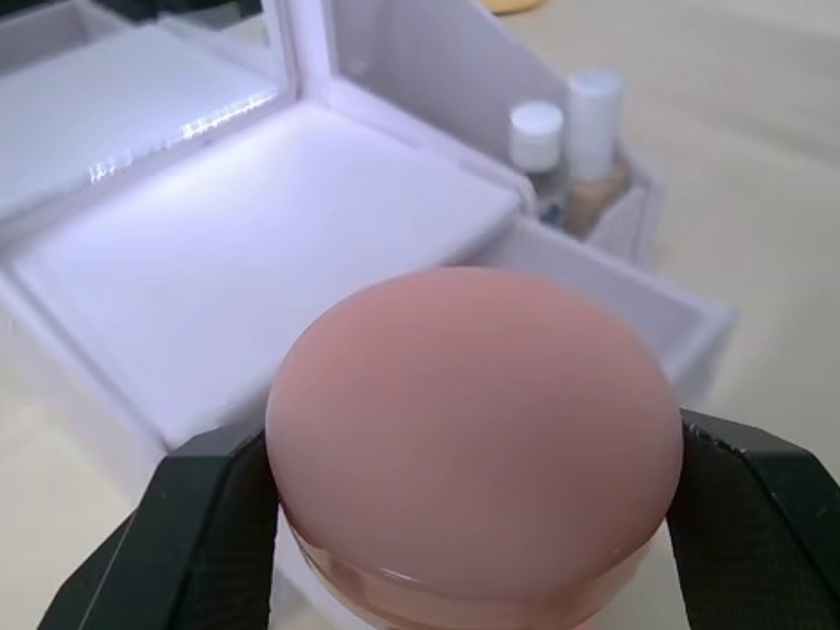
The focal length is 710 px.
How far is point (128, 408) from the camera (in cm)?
19.9
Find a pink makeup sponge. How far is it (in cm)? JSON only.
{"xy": [476, 429], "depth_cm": 8.5}
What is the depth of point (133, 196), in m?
0.28
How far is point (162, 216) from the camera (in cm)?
26.7
